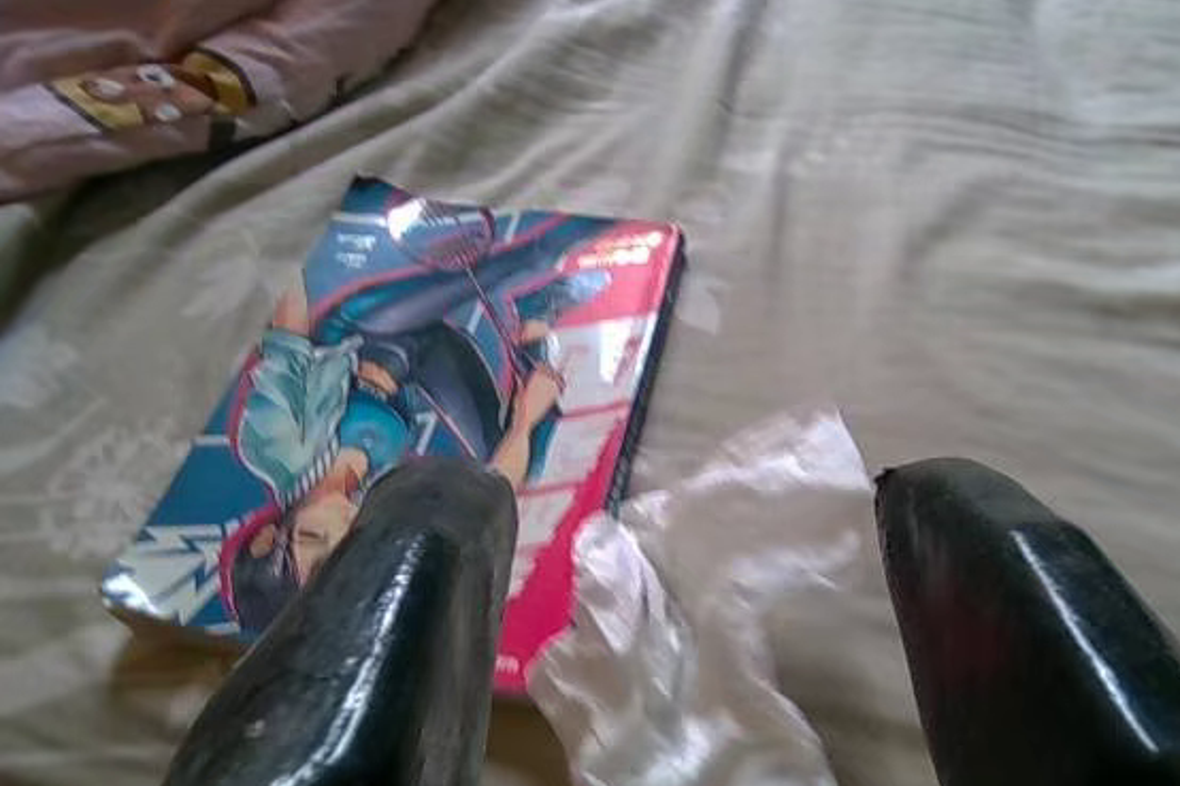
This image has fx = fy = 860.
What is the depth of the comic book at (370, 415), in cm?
33.7
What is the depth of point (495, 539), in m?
0.085
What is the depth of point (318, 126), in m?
0.422
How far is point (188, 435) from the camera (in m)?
0.327
